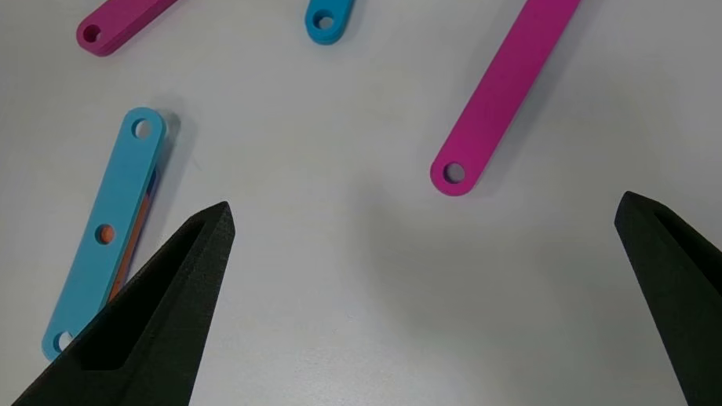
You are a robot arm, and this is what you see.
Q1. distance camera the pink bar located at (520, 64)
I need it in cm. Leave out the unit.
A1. 21.4

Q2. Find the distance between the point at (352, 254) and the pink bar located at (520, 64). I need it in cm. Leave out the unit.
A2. 10.8

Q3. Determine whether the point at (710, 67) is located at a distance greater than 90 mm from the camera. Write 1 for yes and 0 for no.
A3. 1

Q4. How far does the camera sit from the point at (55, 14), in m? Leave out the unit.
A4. 0.268

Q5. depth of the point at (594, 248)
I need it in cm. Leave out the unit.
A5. 20.9

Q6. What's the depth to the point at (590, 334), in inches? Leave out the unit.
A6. 8.0

